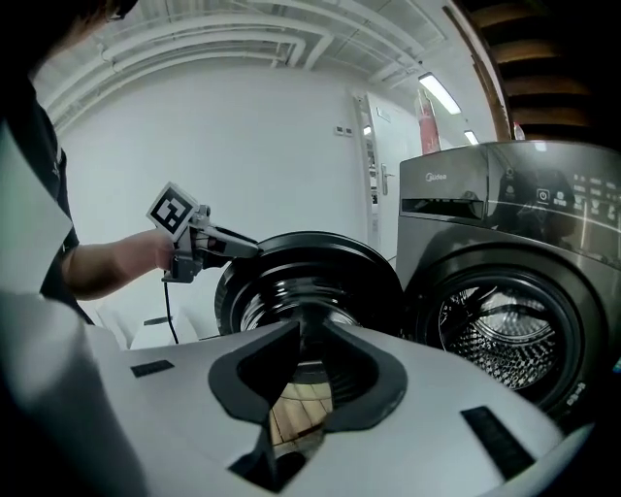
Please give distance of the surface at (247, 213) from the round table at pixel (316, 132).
I'd need a view that shows the round table, and this one doesn't.

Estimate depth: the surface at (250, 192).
1044 mm

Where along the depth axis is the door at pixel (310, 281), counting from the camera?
227 mm

